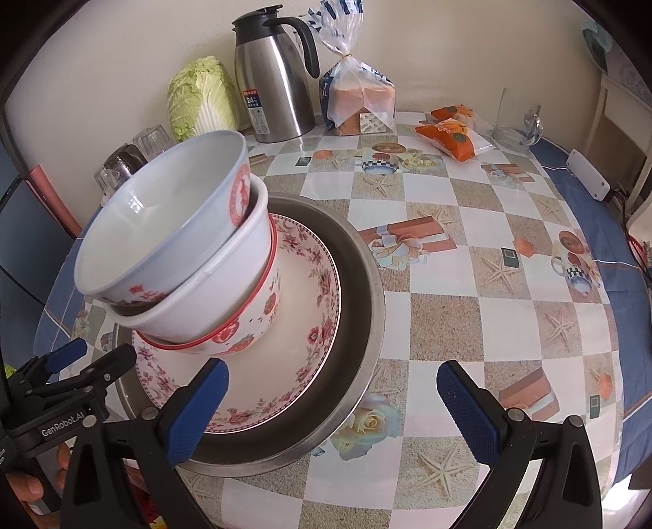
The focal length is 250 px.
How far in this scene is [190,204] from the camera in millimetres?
132

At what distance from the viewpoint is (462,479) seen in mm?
126

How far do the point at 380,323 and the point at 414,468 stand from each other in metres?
0.115

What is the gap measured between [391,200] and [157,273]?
264 mm

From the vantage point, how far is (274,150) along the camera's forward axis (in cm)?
38.4

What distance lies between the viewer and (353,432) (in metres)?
0.163

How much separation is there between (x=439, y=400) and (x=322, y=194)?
0.260 m

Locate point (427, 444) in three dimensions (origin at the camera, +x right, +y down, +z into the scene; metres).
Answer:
(0.072, 0.117, 0.148)

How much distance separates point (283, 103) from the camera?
1.136ft

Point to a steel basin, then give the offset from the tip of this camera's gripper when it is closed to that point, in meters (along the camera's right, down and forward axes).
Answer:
[367, 326], offset (0.021, -0.013, 0.018)

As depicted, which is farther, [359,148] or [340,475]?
[359,148]

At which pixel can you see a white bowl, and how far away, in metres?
(212, 288), 0.097 metres

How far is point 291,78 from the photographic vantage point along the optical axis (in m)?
0.315

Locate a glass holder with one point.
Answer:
(514, 127)

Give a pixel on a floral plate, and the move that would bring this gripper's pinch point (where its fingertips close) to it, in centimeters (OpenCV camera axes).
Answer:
(310, 317), offset (-1.5, -1.5, 4.9)

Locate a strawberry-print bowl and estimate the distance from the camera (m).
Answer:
(253,326), 0.139 m

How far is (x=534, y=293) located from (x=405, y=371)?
162mm

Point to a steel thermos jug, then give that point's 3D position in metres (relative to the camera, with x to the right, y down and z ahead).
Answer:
[276,81], at (-0.091, -0.346, 0.309)

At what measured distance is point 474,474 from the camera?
0.126 m

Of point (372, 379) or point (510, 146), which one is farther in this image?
point (510, 146)

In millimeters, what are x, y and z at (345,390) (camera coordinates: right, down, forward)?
(9, 58, 130)

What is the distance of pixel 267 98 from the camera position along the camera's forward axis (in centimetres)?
33.0
